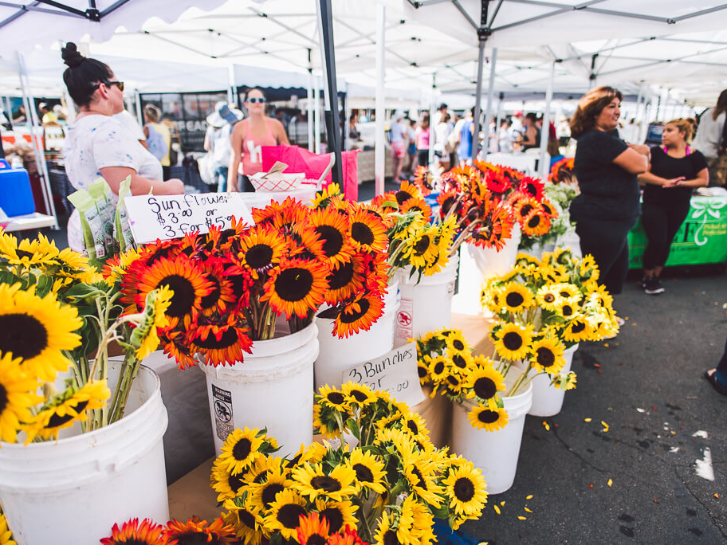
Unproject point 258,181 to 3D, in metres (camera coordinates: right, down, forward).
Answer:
(-0.33, -0.29, 1.40)

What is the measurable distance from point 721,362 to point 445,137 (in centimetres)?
741

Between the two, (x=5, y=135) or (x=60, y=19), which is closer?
(x=60, y=19)

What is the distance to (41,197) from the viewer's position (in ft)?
21.9

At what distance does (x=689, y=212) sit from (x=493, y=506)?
395 centimetres

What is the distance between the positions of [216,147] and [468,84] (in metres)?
7.73

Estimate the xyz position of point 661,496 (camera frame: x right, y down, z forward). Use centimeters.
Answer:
(123, 93, 182)

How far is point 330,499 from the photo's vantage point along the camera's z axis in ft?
2.39

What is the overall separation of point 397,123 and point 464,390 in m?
9.75

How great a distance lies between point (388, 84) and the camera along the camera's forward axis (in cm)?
967

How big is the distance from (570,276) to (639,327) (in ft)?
6.34

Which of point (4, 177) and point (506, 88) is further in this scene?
point (506, 88)

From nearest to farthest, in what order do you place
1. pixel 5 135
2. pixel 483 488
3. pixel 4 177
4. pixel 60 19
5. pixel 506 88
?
pixel 483 488
pixel 60 19
pixel 4 177
pixel 5 135
pixel 506 88

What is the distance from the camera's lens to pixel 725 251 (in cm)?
453

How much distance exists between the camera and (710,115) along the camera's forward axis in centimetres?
555

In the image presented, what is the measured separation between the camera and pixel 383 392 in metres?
1.08

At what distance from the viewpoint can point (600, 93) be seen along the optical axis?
2.42 meters

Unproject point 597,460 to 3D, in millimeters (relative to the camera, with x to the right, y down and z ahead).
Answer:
(1089, 877, 2051)

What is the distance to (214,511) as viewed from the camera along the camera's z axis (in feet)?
3.16

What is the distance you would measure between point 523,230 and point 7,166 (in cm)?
393

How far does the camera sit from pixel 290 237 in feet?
2.47

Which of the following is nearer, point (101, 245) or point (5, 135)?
point (101, 245)

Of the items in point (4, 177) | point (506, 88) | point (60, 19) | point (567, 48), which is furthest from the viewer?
point (506, 88)
